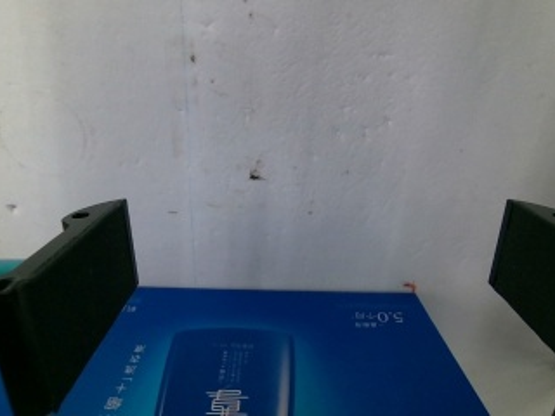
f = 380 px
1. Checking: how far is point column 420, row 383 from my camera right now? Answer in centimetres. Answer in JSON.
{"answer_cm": 18.8}
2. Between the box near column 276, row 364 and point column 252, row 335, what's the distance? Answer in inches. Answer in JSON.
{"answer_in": 1.0}
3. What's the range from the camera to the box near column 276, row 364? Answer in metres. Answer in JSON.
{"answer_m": 0.195}
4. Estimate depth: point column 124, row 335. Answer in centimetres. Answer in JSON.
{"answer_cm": 21.1}
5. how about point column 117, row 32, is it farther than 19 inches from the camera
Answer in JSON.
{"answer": false}
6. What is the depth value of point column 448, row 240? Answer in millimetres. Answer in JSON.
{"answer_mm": 253}
